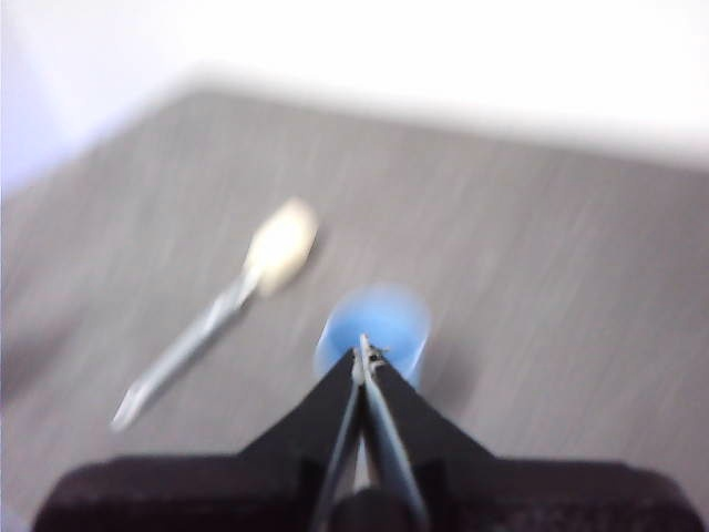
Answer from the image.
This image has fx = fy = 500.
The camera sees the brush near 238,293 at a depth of 23.3 inches.
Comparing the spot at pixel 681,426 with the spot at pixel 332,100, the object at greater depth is the spot at pixel 332,100.
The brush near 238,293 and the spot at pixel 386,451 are 20.5 inches apart.
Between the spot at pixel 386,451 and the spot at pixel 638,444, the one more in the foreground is the spot at pixel 386,451.
